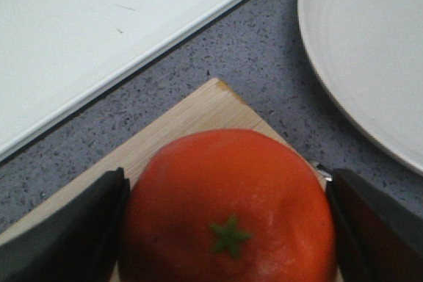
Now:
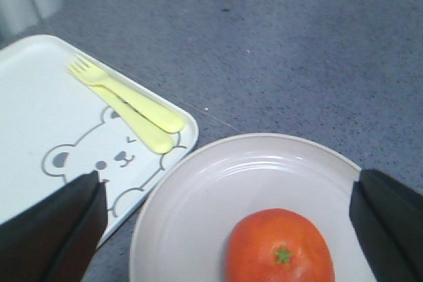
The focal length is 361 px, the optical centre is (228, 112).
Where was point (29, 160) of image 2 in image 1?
out of view
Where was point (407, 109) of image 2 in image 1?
out of view
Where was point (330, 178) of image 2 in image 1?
out of view
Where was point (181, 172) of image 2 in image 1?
out of view
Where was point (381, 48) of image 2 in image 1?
out of view
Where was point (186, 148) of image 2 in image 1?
out of view
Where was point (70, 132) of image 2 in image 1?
out of view
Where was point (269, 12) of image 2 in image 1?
out of view
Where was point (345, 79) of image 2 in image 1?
out of view
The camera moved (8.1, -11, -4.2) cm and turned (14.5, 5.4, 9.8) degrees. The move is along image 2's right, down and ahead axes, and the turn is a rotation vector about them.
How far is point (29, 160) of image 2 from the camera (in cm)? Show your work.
Match in image 1: out of view, so can't triangulate
Estimated depth ≈ 32.3 cm
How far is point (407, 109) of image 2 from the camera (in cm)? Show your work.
Match in image 1: out of view, so can't triangulate
Estimated depth ≈ 37.5 cm
